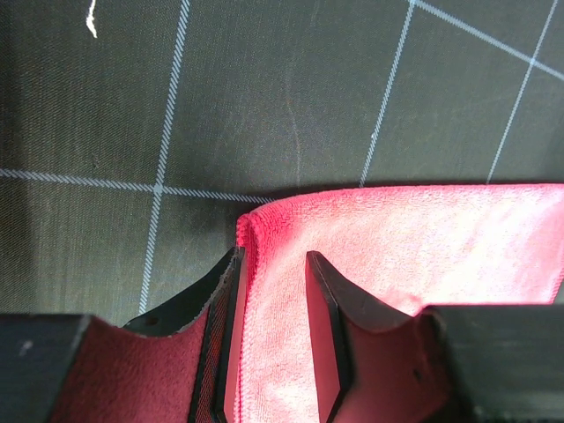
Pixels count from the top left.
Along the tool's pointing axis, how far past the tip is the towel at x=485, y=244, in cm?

5.6 centimeters along the approach axis.

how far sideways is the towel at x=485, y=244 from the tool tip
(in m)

Estimate: 0.148 meters to the right.

